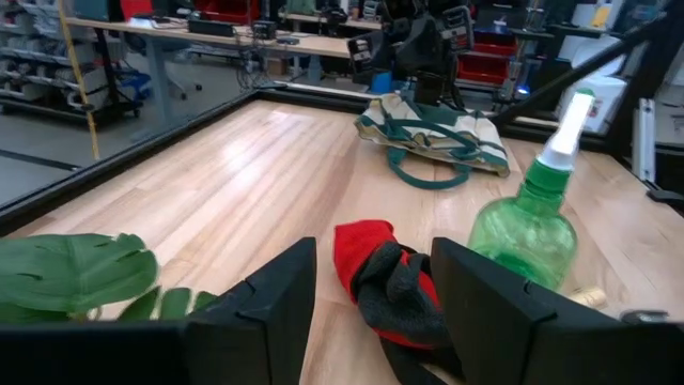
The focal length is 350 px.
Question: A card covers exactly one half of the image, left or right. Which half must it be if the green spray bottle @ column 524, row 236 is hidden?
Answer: Right

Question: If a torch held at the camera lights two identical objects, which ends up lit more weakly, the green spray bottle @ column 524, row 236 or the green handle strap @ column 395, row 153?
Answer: The green handle strap

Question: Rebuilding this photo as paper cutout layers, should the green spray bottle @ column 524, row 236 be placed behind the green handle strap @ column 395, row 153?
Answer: No

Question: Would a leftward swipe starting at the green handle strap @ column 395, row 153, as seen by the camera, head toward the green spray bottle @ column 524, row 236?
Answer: No

